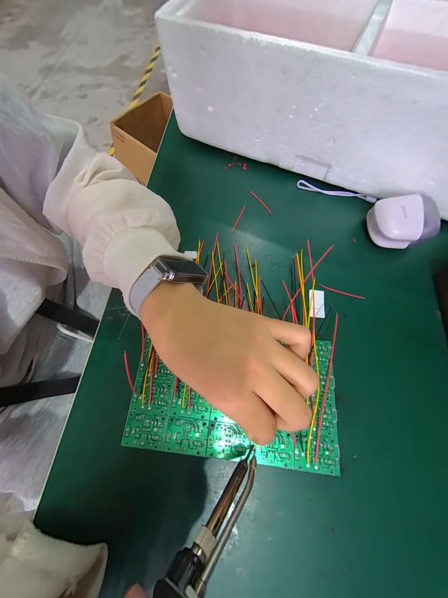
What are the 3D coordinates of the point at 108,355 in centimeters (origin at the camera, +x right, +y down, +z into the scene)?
(-11.8, 5.7, 19.7)

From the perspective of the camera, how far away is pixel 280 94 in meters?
0.190

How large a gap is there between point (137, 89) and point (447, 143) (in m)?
2.265

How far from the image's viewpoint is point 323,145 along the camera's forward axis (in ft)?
0.696

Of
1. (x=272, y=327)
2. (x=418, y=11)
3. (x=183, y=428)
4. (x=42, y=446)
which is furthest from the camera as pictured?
(x=42, y=446)

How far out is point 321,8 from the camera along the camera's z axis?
0.754 feet

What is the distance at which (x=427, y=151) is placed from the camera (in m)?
0.178

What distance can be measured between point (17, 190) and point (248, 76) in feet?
0.804

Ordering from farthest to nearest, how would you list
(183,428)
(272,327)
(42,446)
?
1. (42,446)
2. (183,428)
3. (272,327)

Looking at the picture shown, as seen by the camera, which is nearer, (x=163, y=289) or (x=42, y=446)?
(x=163, y=289)

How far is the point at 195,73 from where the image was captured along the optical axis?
0.211m

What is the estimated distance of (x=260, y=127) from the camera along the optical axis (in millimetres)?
224

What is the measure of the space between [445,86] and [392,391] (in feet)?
0.804

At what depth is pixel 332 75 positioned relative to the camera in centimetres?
16.3

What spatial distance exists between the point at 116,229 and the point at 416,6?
371 millimetres

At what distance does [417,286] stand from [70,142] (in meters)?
0.385

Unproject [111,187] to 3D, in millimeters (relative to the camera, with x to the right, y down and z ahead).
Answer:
(-107, -106, 185)

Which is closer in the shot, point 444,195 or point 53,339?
point 444,195

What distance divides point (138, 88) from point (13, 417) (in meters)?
2.344

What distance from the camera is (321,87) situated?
0.172 metres

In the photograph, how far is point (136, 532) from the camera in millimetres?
149

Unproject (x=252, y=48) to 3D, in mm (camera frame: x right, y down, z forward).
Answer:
(26, -222, 172)

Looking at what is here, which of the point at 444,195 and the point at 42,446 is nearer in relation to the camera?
the point at 444,195
